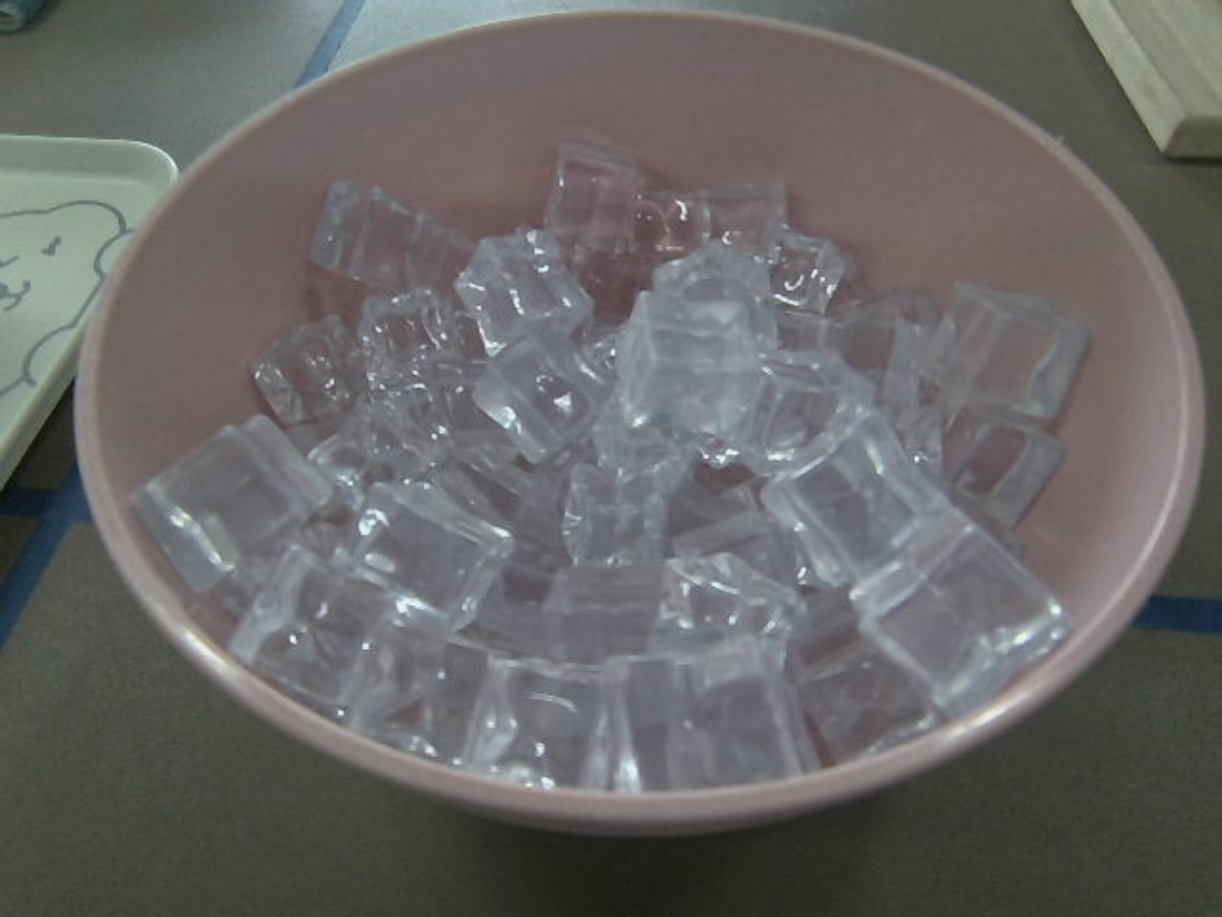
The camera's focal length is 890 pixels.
how far away is the ice near (243, 491) from the camera in this shot
=> Its depth is about 0.150 meters.
What's the depth of the pink bowl in this frame?
=> 0.208 meters or so.
Exceeds 0.03 meters in width: the ice near (243, 491)? True or false?
=> False
Please give distance of the ice near (243, 491) from the pink bowl near (902, 163).
=> Straight line: 0.161 meters.
